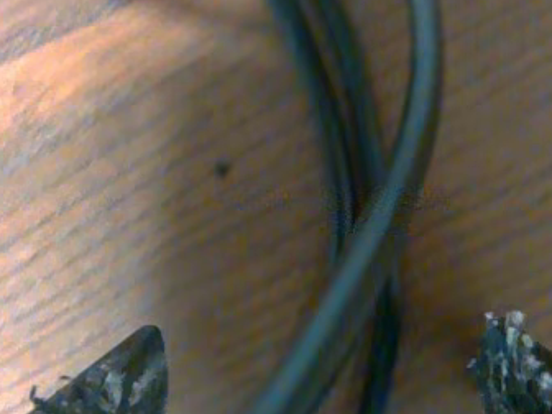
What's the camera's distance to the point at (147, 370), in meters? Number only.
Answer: 0.083
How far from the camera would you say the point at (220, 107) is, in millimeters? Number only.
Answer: 107
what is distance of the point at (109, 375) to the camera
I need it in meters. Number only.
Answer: 0.078
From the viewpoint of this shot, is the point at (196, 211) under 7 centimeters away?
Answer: Nope.
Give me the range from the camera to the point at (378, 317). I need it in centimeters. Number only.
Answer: 10.1
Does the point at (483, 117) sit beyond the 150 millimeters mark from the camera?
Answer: Nope.
